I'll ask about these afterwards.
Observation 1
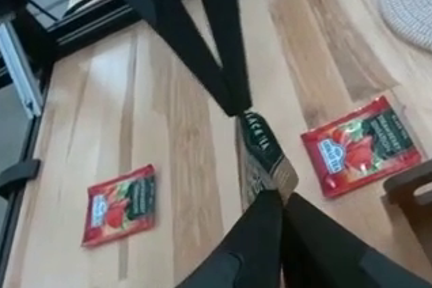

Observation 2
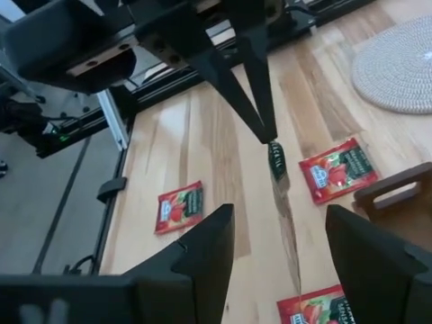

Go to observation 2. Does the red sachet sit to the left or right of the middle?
Right.
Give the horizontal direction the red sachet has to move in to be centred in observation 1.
Left.
